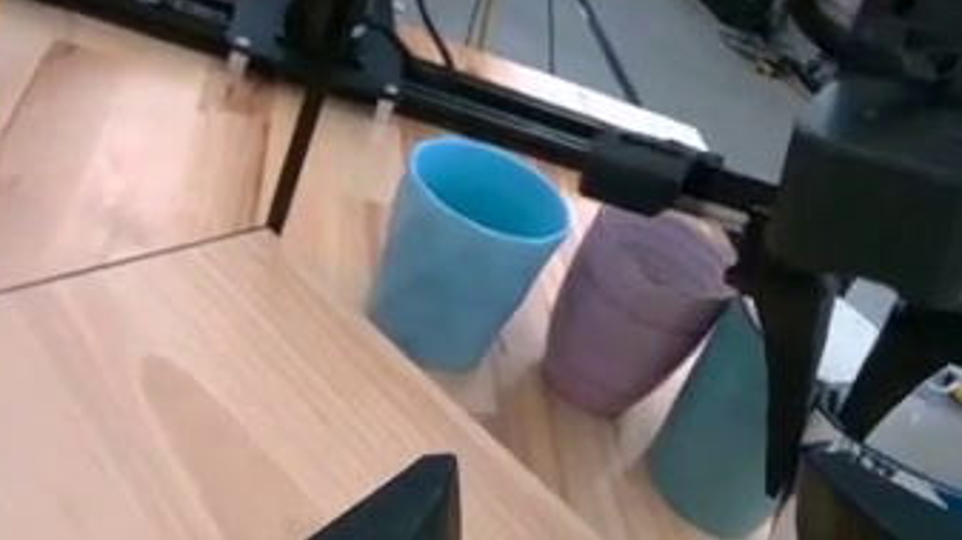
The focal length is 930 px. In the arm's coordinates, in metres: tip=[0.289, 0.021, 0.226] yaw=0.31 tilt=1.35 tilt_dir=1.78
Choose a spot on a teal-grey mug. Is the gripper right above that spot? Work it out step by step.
Teal-grey mug: at (726, 424)
Where the gripper would land: below the picture
Error right in the picture: about 0.162 m
Error up in the picture: about 0.279 m
Picture right, in the arm's axes = (cos(yaw), sin(yaw)) = (cos(0.31), sin(0.31)) = (0.952, 0.305)
Picture up, in the arm's axes = (-sin(yaw), cos(yaw)) = (-0.305, 0.952)
Move = error right * picture right + error up * picture up = 0.162 * (0.952, 0.305) + 0.279 * (-0.305, 0.952) = (0.069, 0.315) m
New position = tip + move = (0.289, 0.021) + (0.069, 0.315) = (0.358, 0.336) m
Length of the move = sqrt(0.069^2 + 0.315^2) = 0.322 m
Lined up (within 0.02 m)? 0.322 >= 0.02, so no
